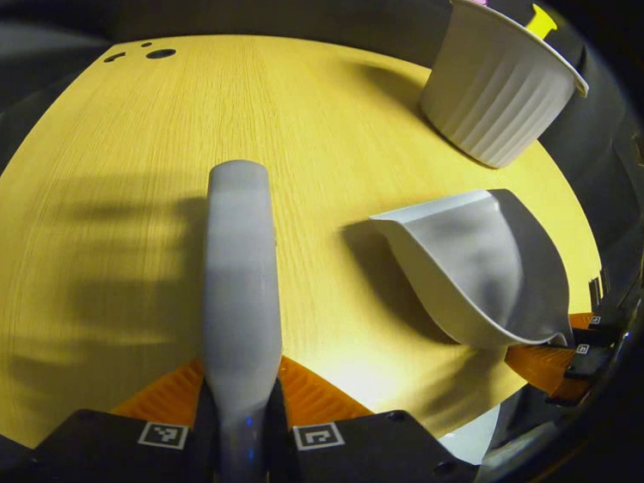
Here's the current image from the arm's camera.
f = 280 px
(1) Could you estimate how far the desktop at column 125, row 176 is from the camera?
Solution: The desktop at column 125, row 176 lies at roughly 189 mm from the camera.
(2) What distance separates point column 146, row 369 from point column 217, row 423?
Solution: Measured in 3D, the distance from point column 146, row 369 to point column 217, row 423 is 85 mm.
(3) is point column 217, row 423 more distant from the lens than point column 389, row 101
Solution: No.
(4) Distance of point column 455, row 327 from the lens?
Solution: In this image, the depth of point column 455, row 327 is roughly 182 mm.
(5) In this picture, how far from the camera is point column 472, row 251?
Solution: Seen from the camera, point column 472, row 251 lies at a depth of 258 mm.
